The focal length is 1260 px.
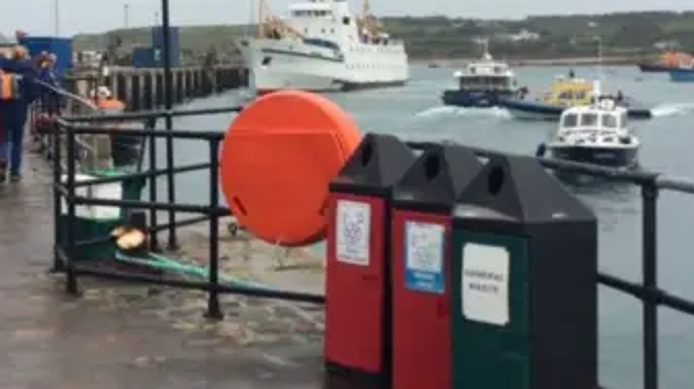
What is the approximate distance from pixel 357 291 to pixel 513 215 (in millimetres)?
1336

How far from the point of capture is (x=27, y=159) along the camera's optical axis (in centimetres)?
1897

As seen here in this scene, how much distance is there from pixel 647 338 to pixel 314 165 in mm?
2319

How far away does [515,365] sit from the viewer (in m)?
4.85

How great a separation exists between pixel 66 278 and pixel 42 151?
11653mm

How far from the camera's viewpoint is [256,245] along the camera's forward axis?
477 inches

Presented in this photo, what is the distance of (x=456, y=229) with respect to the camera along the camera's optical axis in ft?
16.4

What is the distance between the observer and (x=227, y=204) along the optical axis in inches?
292

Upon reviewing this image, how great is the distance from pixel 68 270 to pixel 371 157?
9.71 feet

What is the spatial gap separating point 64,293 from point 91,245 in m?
0.84

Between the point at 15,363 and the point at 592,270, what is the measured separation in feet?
10.3

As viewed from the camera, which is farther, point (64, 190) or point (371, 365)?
point (64, 190)

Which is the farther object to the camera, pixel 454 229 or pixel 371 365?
pixel 371 365

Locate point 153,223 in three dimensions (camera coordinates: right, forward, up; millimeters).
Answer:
(-1581, 10249, -236)

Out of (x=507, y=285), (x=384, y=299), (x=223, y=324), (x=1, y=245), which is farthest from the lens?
(x=1, y=245)

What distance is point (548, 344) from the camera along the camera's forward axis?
4829 millimetres

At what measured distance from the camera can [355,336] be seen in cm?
599

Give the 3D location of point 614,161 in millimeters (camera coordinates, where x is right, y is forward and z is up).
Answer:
(11506, 54656, 1431)

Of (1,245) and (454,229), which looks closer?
(454,229)

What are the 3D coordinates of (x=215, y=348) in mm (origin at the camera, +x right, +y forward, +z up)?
(-711, 6802, -831)

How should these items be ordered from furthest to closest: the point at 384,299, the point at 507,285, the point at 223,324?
the point at 223,324
the point at 384,299
the point at 507,285

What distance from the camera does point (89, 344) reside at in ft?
22.5

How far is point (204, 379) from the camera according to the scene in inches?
244
